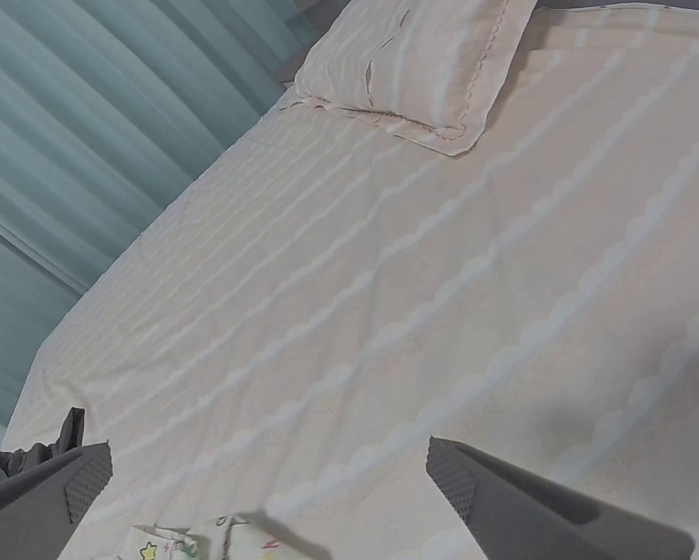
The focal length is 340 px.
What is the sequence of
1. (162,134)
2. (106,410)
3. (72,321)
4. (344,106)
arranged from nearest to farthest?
(106,410), (344,106), (72,321), (162,134)

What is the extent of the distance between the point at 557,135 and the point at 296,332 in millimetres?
330

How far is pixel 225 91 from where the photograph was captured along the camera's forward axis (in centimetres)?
123.3

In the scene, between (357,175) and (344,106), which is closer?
(357,175)

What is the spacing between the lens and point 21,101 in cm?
84.9

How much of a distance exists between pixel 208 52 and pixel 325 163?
3.471 feet

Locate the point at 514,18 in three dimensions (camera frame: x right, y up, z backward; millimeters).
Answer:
(230, 325, -363)

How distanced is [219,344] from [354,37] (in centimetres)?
64.5

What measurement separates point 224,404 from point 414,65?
47.3cm

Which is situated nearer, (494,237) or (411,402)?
(411,402)

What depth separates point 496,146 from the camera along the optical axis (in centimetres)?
34.8

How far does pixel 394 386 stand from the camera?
0.255 meters

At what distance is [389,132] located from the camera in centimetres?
48.2

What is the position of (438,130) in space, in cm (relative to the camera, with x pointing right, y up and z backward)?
(11.7, 18.5, -41.5)

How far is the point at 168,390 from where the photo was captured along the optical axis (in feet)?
1.310

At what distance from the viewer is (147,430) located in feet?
1.208

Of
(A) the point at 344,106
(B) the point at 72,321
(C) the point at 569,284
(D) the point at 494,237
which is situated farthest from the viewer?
(B) the point at 72,321

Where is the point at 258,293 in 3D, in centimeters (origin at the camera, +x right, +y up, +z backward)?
(-11.6, -1.7, -42.3)

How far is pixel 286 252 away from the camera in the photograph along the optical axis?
17.64 inches

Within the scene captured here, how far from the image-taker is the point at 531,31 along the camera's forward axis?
40.8cm

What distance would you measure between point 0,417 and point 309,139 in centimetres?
278.4

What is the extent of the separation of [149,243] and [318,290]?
830 millimetres

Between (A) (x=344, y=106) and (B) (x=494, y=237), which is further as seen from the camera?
(A) (x=344, y=106)
